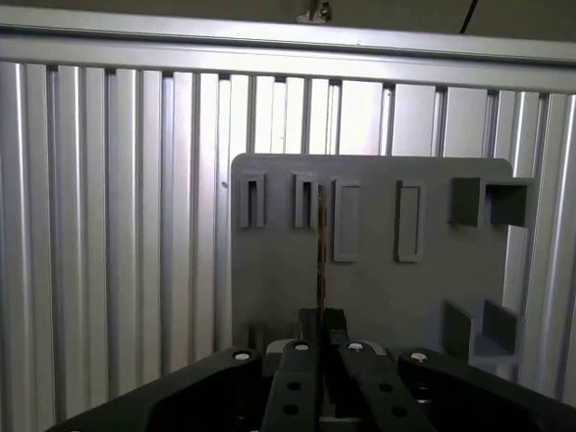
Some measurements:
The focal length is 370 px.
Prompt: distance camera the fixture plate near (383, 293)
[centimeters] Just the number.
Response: 27.1

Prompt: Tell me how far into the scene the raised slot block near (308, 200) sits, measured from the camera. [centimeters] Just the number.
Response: 25.6

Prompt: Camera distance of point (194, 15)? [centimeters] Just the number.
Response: 26.5

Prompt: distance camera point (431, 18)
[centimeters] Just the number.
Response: 27.0

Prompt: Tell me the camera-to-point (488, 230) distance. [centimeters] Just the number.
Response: 27.2

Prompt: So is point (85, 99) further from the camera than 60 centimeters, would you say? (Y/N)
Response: N

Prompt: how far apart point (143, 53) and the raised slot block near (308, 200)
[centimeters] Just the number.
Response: 15.4

